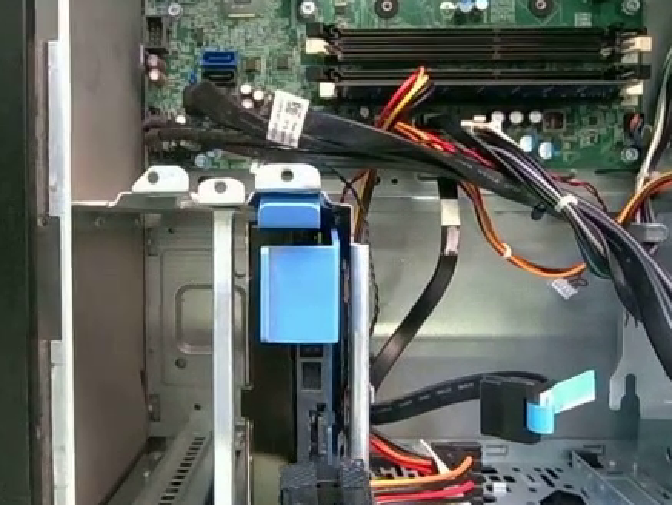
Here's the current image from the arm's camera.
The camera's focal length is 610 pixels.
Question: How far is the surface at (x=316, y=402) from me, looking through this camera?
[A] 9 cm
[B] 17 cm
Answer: B

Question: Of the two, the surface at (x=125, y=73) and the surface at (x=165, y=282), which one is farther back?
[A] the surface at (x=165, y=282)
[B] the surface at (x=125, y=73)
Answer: A

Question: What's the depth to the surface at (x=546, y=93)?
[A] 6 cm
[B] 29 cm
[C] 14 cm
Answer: B

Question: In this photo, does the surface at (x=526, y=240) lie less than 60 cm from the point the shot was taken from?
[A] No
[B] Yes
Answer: B

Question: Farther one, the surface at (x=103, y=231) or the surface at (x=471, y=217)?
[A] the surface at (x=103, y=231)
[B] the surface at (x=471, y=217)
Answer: B

